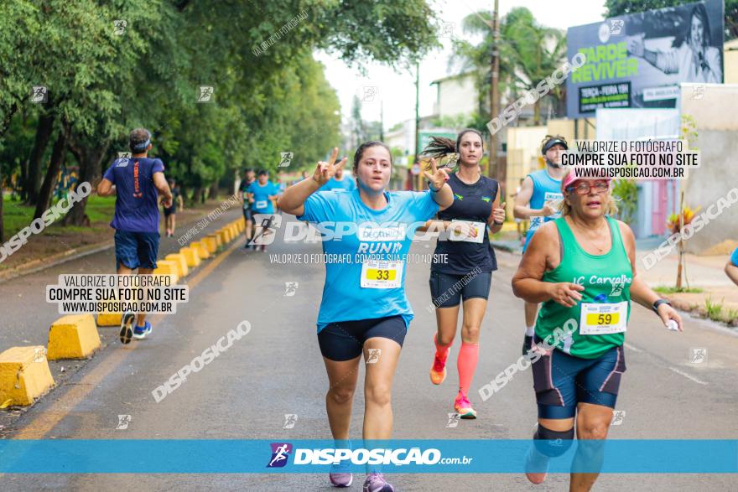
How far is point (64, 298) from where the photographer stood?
44.3ft

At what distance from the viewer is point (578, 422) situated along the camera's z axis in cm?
456

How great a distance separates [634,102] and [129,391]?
92.1 feet

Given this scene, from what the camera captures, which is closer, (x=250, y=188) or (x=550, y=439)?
(x=550, y=439)

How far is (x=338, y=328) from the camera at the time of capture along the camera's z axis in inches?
201

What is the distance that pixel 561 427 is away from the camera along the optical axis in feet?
15.0

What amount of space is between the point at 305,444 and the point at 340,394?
112cm

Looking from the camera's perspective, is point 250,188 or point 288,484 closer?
point 288,484

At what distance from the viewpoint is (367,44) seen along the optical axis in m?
22.8

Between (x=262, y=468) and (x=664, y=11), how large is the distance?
29630mm

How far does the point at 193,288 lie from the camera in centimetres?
1582

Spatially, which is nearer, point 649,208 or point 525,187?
point 525,187

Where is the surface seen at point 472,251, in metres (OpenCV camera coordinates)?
(0.79, 0.04, 7.30)

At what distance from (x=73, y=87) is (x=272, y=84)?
12715mm

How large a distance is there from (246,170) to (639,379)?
17.5 meters

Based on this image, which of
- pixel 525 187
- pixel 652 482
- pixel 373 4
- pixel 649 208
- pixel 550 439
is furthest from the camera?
pixel 649 208

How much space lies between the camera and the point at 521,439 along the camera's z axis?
6.37m

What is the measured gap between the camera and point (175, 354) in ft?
31.7

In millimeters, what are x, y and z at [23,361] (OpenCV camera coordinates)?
(-2650, 889, 7324)

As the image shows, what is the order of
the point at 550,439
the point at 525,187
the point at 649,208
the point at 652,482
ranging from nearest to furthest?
the point at 550,439 → the point at 652,482 → the point at 525,187 → the point at 649,208

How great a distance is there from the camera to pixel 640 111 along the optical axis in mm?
27203

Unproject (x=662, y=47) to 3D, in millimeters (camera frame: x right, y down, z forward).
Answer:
(9812, -6635, 31844)

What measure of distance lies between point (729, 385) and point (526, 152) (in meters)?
30.5
